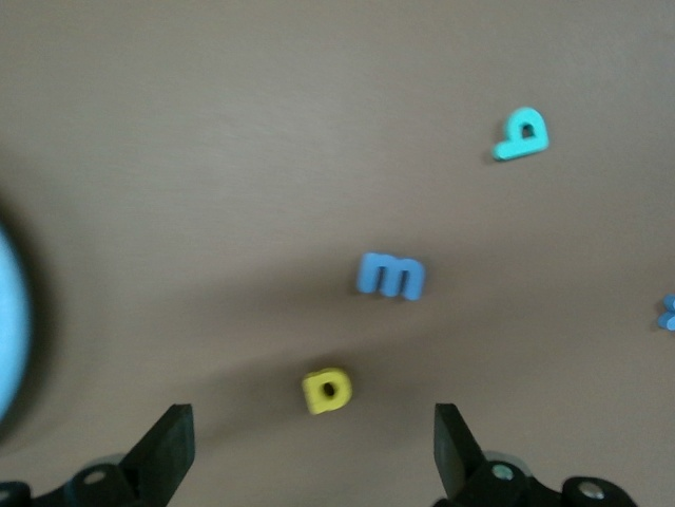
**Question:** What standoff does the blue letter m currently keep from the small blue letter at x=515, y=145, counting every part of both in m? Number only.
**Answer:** 0.075

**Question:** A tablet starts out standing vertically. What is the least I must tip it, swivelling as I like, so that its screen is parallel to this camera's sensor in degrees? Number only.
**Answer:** 84

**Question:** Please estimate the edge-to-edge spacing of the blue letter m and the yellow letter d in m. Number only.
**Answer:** 0.048

